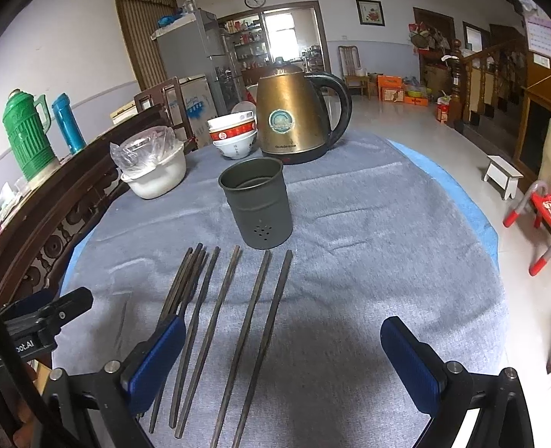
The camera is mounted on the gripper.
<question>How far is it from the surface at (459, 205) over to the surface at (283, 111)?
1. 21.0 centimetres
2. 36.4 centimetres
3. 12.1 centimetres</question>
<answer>2</answer>
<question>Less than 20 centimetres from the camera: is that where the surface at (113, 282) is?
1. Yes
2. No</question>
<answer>2</answer>
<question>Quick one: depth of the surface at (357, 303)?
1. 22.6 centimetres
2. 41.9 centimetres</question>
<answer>1</answer>
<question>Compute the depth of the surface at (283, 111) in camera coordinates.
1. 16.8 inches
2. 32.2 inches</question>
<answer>1</answer>
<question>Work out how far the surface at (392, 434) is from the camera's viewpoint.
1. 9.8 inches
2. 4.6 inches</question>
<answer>2</answer>
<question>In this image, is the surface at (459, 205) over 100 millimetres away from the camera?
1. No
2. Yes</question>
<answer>2</answer>
